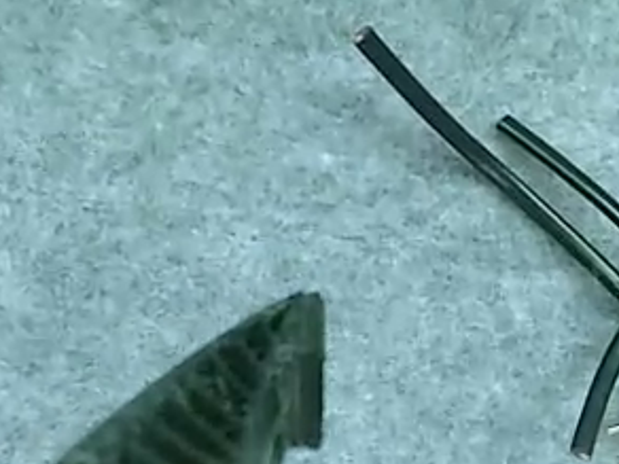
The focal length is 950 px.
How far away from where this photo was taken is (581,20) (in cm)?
23.5

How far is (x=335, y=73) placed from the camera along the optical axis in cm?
23.6

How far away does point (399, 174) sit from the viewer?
239 mm

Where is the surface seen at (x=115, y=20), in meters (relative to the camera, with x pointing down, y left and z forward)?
(-0.051, 0.047, 0.233)

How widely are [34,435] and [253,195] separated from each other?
7.8cm

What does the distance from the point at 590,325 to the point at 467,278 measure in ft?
0.11

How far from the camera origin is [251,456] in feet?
0.33

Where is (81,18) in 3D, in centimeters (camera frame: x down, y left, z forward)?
(-5.2, 5.5, 23.3)

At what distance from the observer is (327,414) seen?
24.7cm

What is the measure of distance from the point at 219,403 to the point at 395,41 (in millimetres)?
148

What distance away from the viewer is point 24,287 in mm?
241

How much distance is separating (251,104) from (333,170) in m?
0.03

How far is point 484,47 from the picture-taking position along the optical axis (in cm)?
23.5

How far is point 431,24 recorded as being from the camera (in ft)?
0.77

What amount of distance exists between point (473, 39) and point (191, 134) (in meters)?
0.07

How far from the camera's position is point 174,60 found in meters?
0.23

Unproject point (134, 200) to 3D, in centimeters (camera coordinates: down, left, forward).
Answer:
(-0.8, 4.2, 23.8)

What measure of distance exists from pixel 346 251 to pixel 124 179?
0.06m
